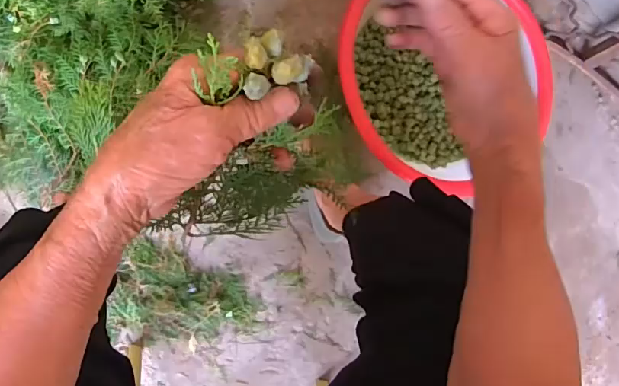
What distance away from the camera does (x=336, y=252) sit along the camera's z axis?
76.0 cm

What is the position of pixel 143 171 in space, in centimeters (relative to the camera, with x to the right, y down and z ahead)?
(-8.0, -1.0, 21.6)

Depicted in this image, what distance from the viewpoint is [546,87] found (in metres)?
0.692

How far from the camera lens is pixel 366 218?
510 mm

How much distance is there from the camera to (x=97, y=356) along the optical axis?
1.181 ft

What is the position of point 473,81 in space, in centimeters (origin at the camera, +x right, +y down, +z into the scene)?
(10.0, -6.3, 26.2)

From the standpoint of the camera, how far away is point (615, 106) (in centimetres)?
86.1

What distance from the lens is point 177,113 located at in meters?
0.217

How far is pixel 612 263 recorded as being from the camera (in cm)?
90.3

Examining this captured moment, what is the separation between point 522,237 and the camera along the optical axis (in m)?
0.268

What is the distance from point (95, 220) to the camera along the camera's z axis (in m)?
0.217

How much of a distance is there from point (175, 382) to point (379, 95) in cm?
57.0

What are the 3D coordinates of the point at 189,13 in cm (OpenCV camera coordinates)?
(-18.5, -28.6, 69.1)
